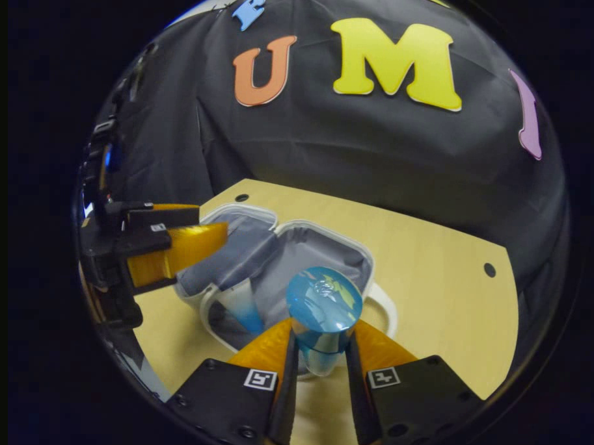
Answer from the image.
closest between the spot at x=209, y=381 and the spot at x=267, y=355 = the spot at x=209, y=381
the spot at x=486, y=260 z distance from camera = 394 millimeters
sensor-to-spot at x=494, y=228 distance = 489 millimeters
